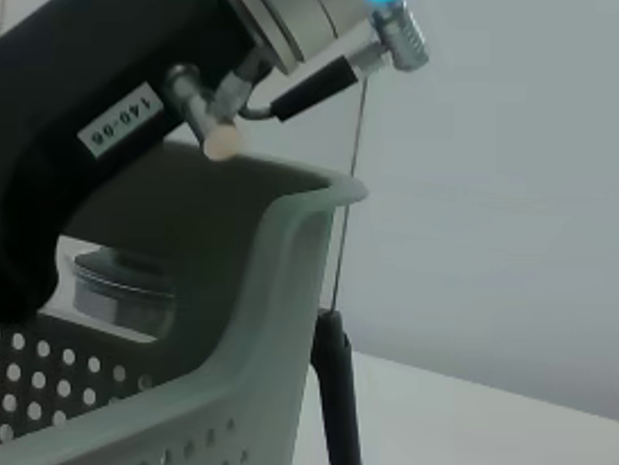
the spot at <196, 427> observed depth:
304 mm
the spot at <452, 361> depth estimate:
975 mm
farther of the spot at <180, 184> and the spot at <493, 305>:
the spot at <493, 305>
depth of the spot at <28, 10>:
632 mm
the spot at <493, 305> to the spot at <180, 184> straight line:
577 mm
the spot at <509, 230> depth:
949 mm
